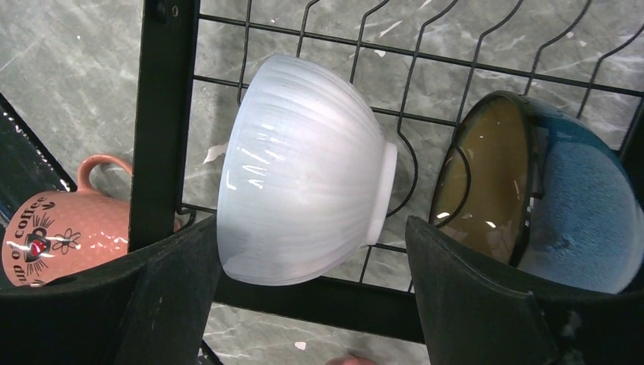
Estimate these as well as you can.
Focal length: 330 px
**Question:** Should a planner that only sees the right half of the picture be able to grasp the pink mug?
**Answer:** No

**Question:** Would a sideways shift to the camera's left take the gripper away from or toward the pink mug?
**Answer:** Toward

